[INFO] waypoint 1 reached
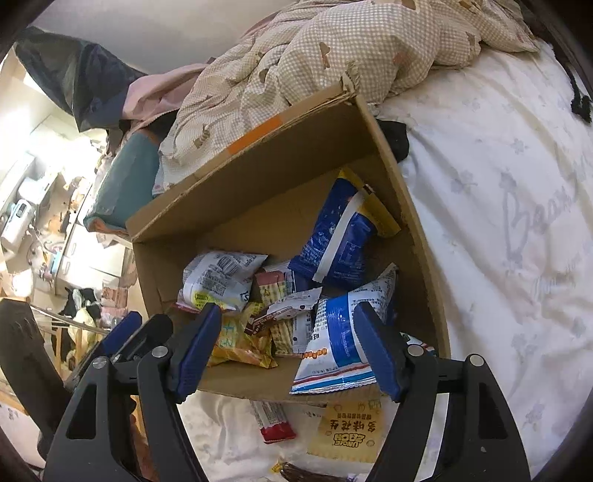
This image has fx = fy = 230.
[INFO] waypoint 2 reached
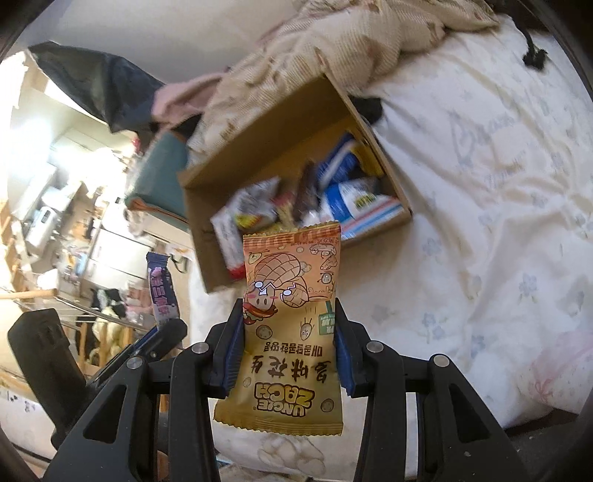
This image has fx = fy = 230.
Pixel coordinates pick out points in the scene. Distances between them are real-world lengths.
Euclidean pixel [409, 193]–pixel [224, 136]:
61 cm
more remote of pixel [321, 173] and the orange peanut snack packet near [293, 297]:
Pixel [321, 173]
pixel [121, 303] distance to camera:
184 cm
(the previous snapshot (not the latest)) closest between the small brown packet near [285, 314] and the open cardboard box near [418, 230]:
The open cardboard box
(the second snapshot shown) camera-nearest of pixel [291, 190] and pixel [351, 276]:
Pixel [351, 276]
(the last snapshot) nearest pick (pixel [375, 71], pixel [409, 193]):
Pixel [409, 193]
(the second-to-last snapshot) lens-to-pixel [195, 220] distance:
24 cm
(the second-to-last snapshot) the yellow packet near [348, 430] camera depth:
14 cm
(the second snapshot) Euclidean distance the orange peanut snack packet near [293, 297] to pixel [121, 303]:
250 cm
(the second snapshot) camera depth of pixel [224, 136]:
65 cm
